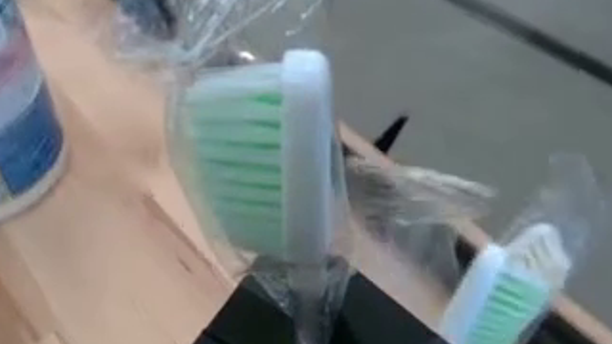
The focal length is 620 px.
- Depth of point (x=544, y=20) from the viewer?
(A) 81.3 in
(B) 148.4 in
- A
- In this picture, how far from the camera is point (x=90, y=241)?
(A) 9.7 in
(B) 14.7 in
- B
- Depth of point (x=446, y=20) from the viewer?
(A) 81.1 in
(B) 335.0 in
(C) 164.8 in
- A
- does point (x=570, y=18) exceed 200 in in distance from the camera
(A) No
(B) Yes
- A
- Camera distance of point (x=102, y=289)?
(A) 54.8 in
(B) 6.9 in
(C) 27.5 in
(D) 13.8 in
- D
